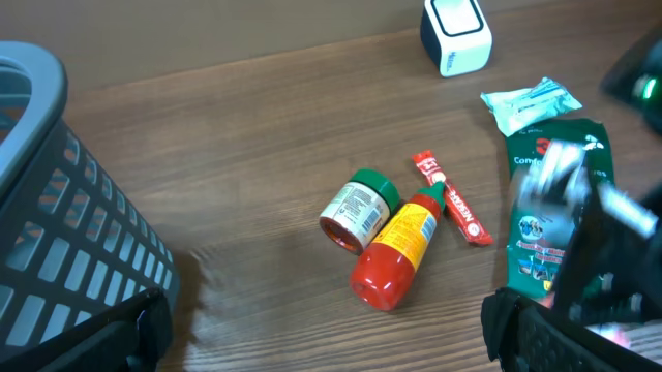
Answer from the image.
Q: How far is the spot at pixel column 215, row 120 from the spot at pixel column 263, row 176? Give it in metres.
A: 0.147
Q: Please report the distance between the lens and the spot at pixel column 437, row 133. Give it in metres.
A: 0.509
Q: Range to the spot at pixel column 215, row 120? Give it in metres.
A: 0.554
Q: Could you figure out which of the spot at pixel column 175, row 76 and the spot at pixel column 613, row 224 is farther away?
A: spot at pixel column 175, row 76
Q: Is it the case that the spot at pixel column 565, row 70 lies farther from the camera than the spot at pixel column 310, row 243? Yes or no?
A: Yes
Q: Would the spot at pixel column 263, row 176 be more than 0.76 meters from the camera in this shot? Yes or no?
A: No
